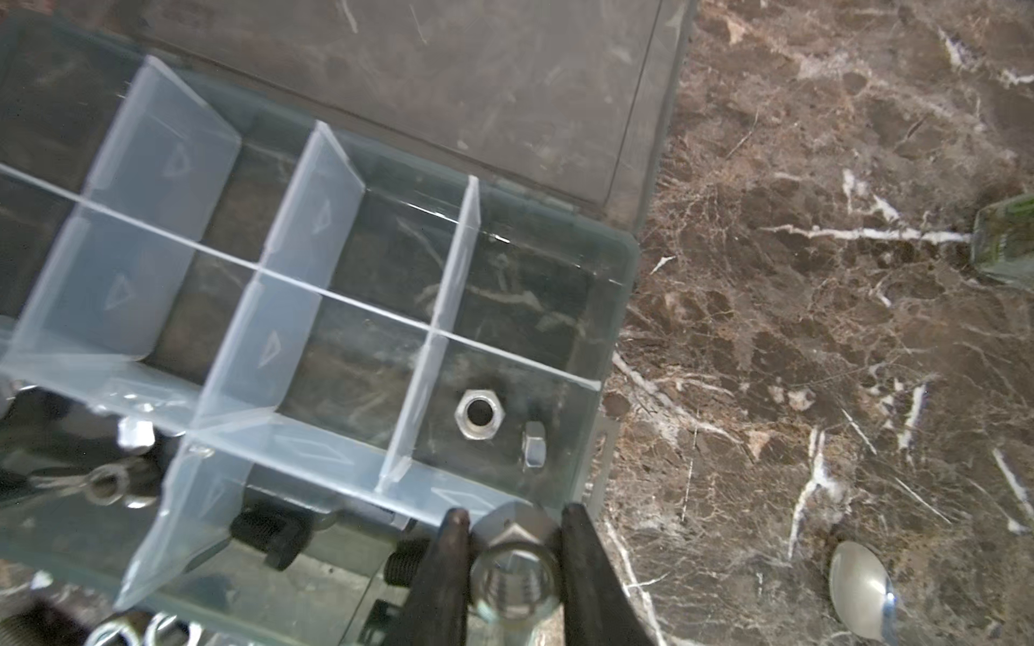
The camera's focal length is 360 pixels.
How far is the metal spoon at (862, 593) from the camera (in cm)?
18.0
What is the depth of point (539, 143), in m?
0.220
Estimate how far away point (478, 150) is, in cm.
21.7
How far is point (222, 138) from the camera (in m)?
0.191
